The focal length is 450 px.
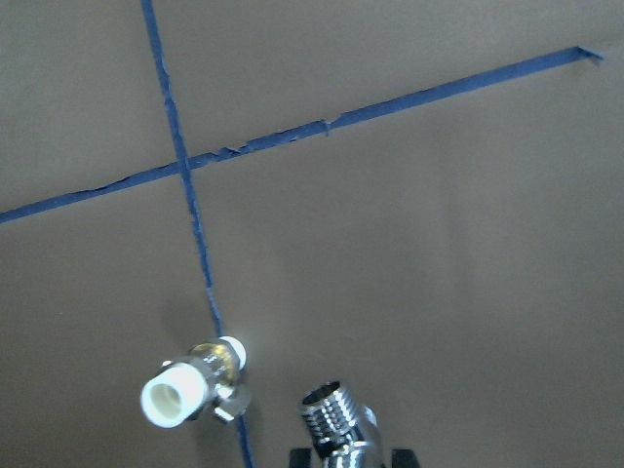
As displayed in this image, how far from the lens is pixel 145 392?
0.283 m

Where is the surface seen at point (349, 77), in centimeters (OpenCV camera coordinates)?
(2.8, -11.8, 34.2)

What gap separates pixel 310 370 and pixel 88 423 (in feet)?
0.730

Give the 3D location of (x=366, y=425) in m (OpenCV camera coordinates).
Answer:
(0.020, 0.075, 0.174)

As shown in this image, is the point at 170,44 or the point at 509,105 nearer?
the point at 509,105

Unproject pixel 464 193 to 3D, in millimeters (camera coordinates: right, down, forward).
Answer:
(109, -28, 324)

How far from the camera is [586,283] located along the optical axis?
0.306 m

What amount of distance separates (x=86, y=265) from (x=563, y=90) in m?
0.410

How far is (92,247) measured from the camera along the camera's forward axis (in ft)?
1.334

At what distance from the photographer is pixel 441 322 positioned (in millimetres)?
332

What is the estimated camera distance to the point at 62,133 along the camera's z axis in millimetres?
410

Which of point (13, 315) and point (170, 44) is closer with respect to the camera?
point (170, 44)

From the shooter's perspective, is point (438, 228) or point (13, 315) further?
point (13, 315)

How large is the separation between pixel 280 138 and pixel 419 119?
0.108 metres

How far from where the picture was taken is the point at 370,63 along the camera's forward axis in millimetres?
338

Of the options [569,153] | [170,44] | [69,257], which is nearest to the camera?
[569,153]

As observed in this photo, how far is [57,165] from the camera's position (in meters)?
0.413

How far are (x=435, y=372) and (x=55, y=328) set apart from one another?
34.2 centimetres

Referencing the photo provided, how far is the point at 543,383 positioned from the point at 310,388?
0.559ft

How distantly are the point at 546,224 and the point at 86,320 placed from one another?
0.391 m

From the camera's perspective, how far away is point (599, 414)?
0.307m

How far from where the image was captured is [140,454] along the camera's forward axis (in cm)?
40.1

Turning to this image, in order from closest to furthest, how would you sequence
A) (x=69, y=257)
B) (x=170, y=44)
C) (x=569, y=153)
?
(x=569, y=153)
(x=170, y=44)
(x=69, y=257)
